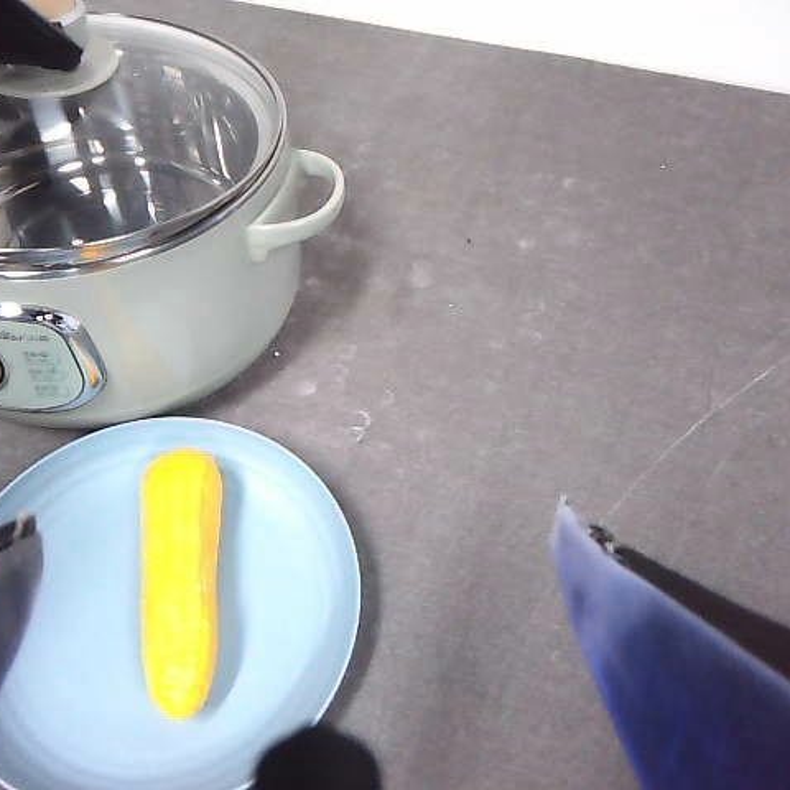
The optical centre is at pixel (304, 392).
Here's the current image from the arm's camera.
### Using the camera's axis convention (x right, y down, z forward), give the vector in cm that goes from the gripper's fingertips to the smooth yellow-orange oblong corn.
(-6.1, 1.7, 23.8)

